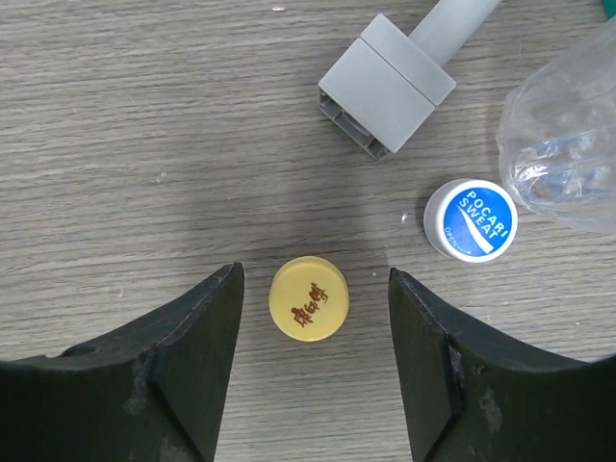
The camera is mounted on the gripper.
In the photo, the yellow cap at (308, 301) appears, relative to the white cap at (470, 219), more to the left.
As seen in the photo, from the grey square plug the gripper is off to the left.
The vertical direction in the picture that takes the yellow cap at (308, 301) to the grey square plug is up.
